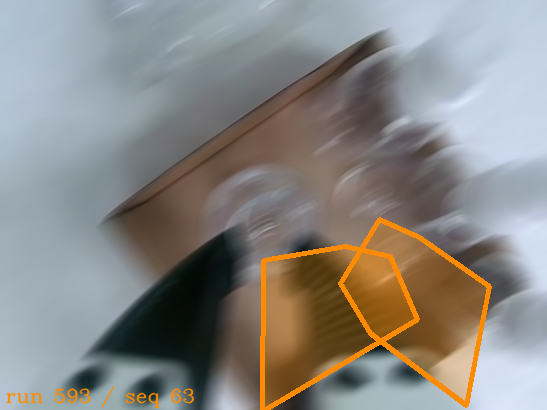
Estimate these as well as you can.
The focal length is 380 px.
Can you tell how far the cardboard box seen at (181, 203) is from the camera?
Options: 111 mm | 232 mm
232 mm
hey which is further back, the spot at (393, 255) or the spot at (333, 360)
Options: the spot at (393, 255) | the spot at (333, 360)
the spot at (393, 255)
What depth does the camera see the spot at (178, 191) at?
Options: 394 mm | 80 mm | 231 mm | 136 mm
231 mm
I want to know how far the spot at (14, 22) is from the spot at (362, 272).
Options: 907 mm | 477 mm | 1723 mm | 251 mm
251 mm
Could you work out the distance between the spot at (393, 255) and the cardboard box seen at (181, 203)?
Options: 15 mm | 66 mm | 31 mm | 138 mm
138 mm
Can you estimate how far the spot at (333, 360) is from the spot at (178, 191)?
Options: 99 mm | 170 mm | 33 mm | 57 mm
170 mm
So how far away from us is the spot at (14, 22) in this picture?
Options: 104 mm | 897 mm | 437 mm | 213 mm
213 mm
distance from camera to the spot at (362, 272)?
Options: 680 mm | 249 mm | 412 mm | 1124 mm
249 mm
